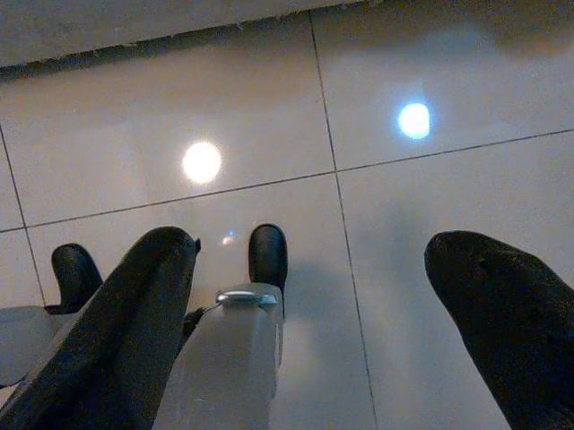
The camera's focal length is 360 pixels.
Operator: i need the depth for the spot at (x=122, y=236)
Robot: Its depth is about 65.3 centimetres.
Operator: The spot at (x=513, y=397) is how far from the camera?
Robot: Maybe 7.2 centimetres.
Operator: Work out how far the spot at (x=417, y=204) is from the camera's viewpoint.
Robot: About 63.6 centimetres from the camera.
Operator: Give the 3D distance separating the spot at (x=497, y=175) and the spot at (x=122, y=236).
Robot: 67.4 centimetres
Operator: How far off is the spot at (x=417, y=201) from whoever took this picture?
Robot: Approximately 63.6 centimetres.
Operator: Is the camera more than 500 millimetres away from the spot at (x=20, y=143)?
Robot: yep
